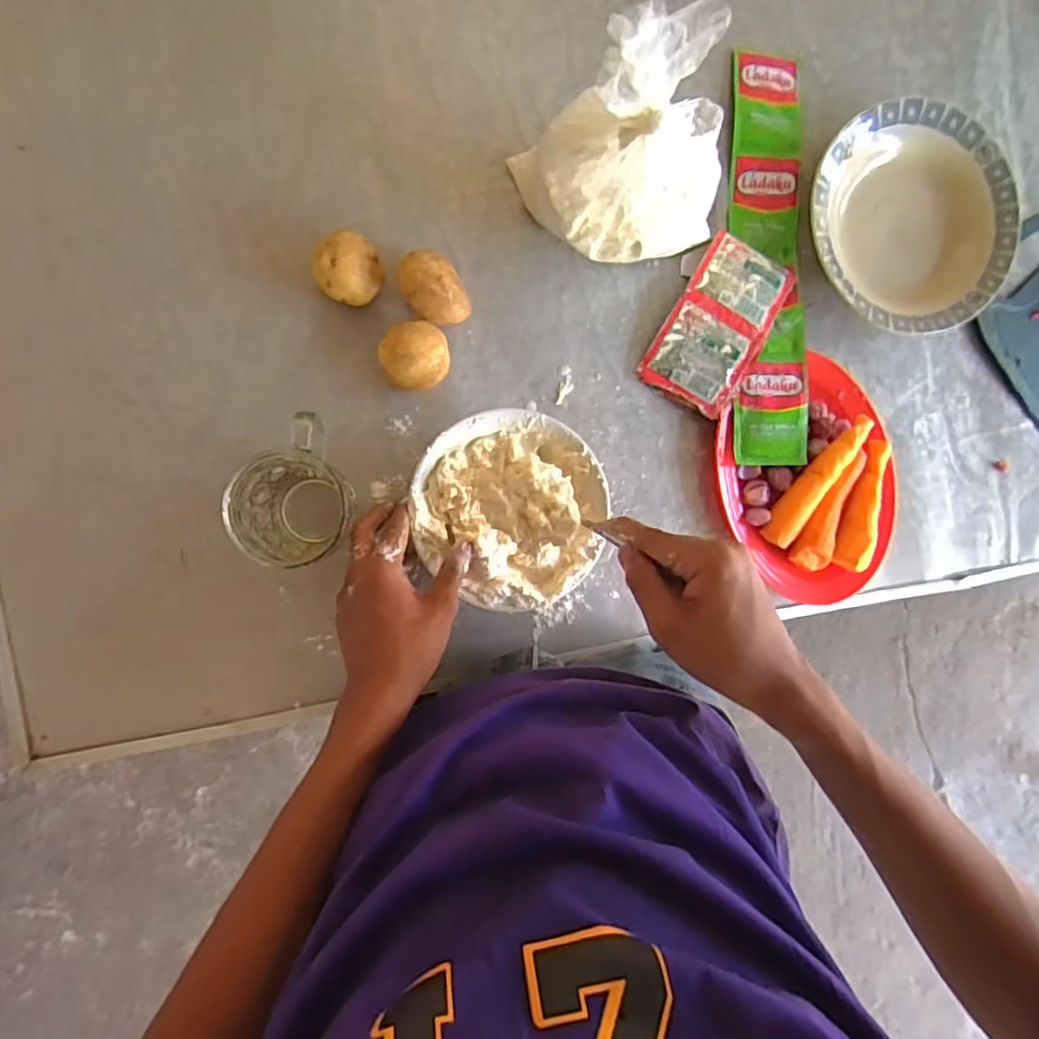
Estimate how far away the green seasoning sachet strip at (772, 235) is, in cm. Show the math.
Edges: (761, 53), (769, 467)
Real size ≈ 36.9 cm
Size in pixels = √((769 - 761)² + (467 - 53)²) = 414 px
Focal length ≈ 620 px
Distance from the camera = focal length · real size / size in pixels = 620 · 36.9 / 414 = 55.3 cm
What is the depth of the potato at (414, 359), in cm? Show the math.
Edges: (377, 355), (450, 355)
Real size ≈ 6.0 cm
Size in pixels = 450 - 377 = 73 px
Distance from the camera = focal length · real size / size in pixels = 620 · 6.0 / 73 = 51.0 cm
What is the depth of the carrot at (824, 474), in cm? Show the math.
Edges: (864, 415), (768, 543)
Real size ≈ 14.4 cm
Size in pixels = √((864 - 768)² + (543 - 415)²) = 160 px
Distance from the camera = focal length · real size / size in pixels = 620 · 14.4 / 160 = 55.8 cm
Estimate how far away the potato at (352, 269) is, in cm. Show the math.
Edges: (347, 230), (347, 306)
Real size ≈ 6.1 cm
Size in pixels = 306 - 230 = 76 px
Distance from the camera = focal length · real size / size in pixels = 620 · 6.1 / 76 = 49.8 cm
